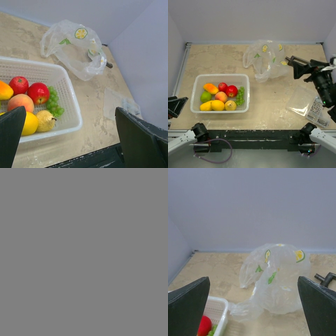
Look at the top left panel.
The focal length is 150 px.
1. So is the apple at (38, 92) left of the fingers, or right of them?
left
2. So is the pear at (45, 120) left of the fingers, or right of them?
left
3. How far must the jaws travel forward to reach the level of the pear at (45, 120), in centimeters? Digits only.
14.6
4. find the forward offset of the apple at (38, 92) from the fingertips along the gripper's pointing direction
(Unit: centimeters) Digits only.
23.9
